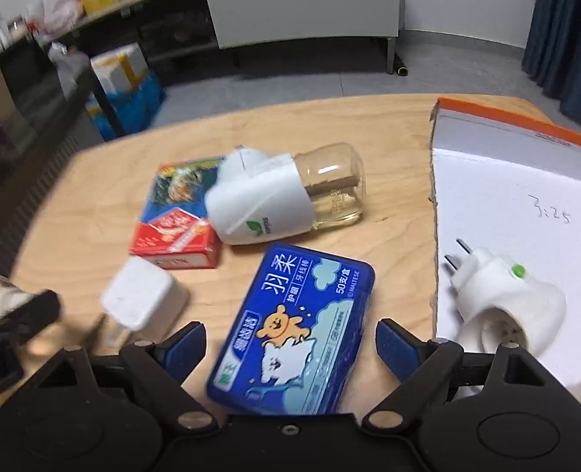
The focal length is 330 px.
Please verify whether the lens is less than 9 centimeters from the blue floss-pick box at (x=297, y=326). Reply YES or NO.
NO
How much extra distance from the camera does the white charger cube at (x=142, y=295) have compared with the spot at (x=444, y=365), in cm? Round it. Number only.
8
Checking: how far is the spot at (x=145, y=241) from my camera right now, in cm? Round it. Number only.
19
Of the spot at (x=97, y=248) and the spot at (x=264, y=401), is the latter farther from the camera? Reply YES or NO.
NO
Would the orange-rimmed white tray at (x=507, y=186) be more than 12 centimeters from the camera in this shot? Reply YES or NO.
YES
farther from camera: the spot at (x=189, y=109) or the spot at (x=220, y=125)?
spot at (x=189, y=109)
